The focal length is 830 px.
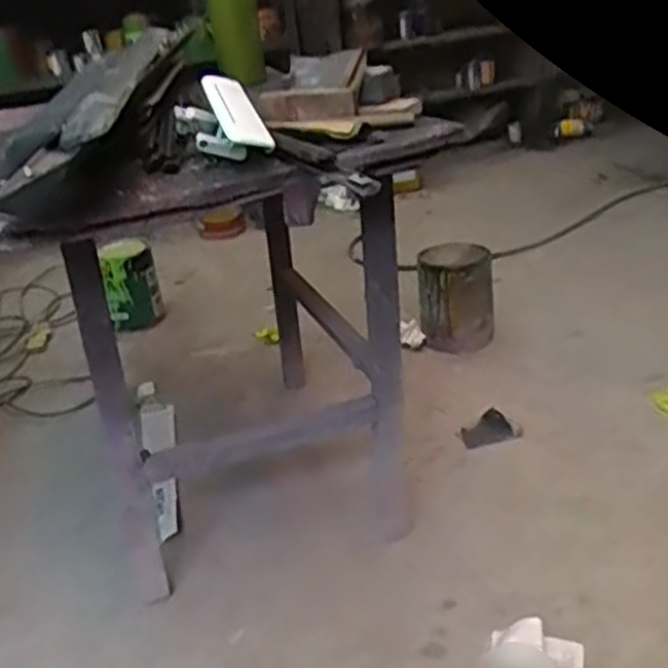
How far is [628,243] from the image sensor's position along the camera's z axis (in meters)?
2.43

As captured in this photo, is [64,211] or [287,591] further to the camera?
[287,591]

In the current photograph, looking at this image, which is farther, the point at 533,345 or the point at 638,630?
the point at 533,345

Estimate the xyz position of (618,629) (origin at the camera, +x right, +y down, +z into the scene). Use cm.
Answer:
(37.6, 39.1, 111.7)

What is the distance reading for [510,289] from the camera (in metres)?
2.27

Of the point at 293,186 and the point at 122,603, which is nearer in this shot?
the point at 293,186

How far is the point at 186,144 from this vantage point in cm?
101.1

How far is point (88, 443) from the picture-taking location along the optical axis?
154.7 cm

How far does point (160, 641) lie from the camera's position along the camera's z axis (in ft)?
3.83

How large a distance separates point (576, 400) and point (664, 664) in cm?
64.9

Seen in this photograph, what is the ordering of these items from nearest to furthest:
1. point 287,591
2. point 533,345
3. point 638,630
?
point 638,630 → point 287,591 → point 533,345

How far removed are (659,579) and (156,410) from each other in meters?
1.03

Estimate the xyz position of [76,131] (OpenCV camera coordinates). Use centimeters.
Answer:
(-24.7, -19.5, 78.1)

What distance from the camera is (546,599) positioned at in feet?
3.86

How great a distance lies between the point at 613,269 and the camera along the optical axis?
228.7 cm

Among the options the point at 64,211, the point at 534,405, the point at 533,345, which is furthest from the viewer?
the point at 533,345

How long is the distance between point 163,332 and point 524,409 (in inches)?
37.92

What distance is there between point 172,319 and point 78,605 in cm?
100.8

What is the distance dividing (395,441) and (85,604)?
532mm

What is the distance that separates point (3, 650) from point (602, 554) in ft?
2.89

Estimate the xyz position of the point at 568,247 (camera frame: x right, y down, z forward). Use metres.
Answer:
(0.701, -0.260, 2.487)

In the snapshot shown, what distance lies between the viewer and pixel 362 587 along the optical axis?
122.0cm

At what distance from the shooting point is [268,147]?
3.046ft
